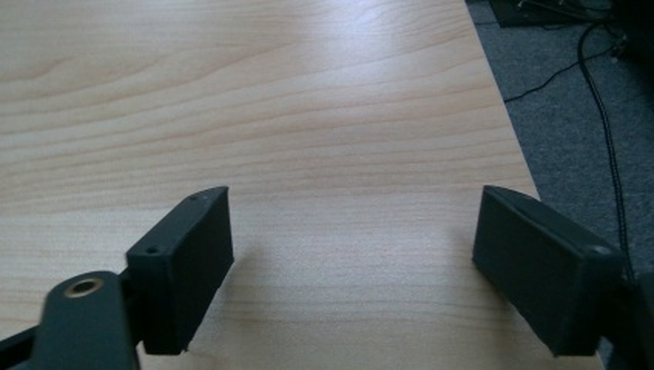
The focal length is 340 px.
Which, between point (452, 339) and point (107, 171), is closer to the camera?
point (452, 339)

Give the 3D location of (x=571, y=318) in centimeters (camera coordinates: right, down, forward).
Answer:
(4.5, 2.5, 6.1)

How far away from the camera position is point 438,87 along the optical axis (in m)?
0.141

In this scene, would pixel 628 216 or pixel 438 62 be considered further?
pixel 628 216

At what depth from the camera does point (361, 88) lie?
0.143 metres

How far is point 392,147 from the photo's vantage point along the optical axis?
4.97 inches

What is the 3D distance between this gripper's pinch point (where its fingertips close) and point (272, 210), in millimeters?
28

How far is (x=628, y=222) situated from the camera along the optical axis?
849mm

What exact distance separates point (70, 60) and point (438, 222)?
18.8 centimetres

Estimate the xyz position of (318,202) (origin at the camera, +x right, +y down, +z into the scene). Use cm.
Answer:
(-0.3, 0.6, 11.6)

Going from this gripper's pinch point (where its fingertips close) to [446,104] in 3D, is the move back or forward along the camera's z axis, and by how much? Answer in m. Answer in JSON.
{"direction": "forward", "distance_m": 0.023}

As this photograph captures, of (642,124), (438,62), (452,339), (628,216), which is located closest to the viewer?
(452,339)

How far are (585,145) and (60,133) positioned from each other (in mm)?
1206

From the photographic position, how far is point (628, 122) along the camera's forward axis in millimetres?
1002

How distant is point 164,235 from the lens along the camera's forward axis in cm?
6.7

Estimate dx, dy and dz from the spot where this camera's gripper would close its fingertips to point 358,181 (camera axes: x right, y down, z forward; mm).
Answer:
(3, -8, 7)

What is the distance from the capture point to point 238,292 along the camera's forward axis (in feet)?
0.335

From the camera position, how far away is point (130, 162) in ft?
0.427

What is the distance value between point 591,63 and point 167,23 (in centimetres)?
141.1

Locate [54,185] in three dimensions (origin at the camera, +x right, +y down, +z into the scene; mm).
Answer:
(-104, 0, 127)

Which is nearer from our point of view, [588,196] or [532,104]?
[588,196]

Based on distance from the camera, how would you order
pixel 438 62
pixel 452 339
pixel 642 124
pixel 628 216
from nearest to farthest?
pixel 452 339
pixel 438 62
pixel 628 216
pixel 642 124

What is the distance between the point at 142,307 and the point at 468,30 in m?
0.170

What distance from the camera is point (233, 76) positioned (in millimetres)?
152

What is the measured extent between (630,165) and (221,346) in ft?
3.989

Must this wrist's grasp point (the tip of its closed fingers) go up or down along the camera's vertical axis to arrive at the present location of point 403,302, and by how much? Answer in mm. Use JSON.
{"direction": "down", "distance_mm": 28}

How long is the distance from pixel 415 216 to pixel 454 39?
0.095 m
